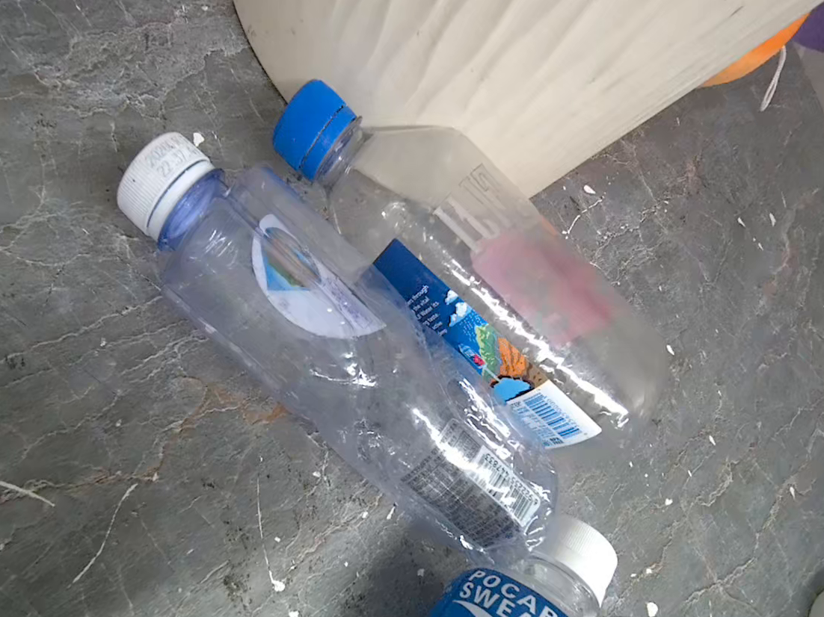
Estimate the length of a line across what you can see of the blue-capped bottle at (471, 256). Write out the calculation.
Actual size: about 16.8 cm
Endpoints: (305, 85), (630, 419)
Size in the image = sqrt((630 - 305)^2 + (419 - 85)^2) = 466 px
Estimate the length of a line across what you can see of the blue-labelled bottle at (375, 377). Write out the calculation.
Actual size: about 17.8 cm
Endpoints: (135, 157), (544, 532)
Size in the image = sqrt((544 - 135)^2 + (532 - 157)^2) = 555 px
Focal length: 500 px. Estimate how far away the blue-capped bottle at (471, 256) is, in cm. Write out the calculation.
Depth = focal length * actual size / size in the image = 500 * 16.8 / 466 = 18.0 cm
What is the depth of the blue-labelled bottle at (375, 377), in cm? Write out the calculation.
Depth = focal length * actual size / size in the image = 500 * 17.8 / 555 = 16.0 cm
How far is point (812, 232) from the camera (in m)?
0.425
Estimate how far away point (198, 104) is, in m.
0.215
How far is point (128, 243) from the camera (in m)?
0.190
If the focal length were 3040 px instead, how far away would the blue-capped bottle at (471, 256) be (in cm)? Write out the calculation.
Depth = focal length * actual size / size in the image = 3040 * 16.8 / 466 = 109.6 cm
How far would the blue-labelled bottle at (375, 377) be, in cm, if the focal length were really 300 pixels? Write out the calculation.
Depth = focal length * actual size / size in the image = 300 * 17.8 / 555 = 9.6 cm
